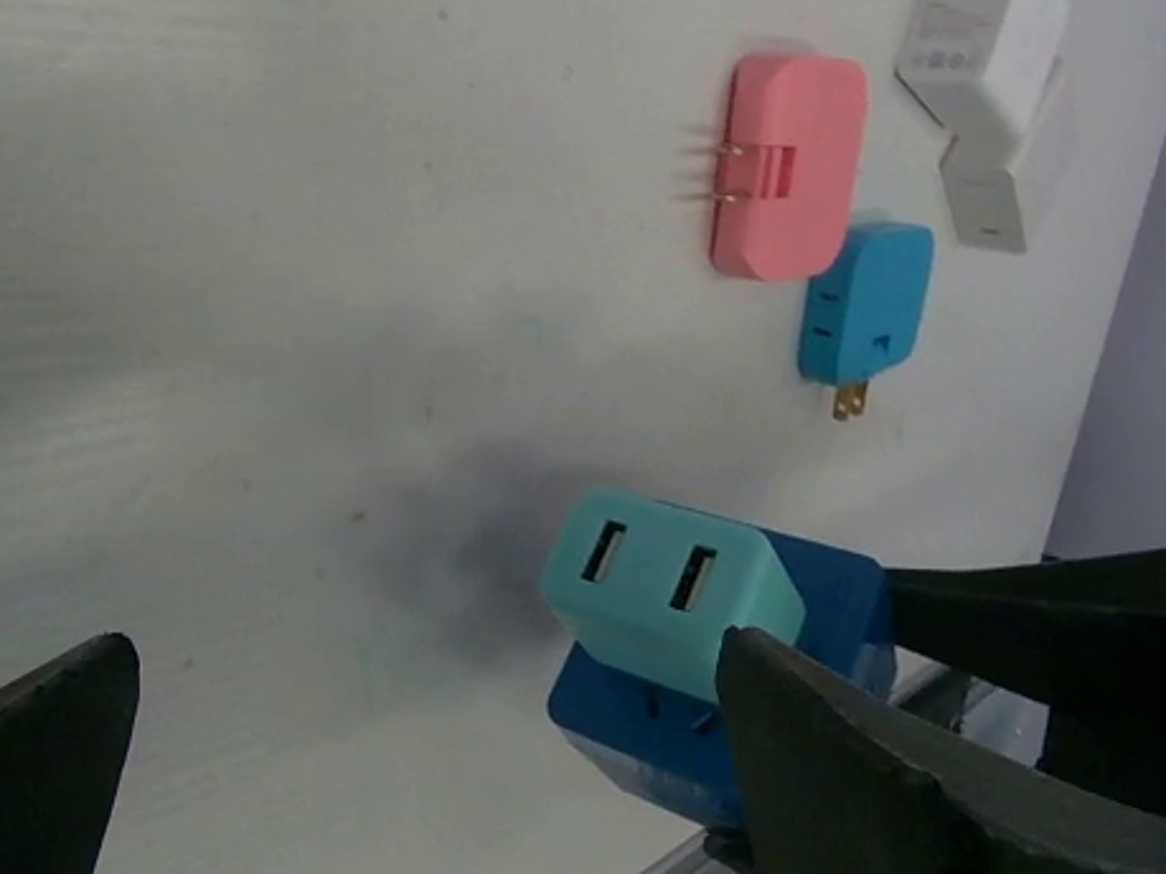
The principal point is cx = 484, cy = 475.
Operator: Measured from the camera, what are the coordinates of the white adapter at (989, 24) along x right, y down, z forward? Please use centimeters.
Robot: 16.9, -15.1, 32.7
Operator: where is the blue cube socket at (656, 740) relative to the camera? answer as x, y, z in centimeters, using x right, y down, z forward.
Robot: 3.6, 5.6, 20.8
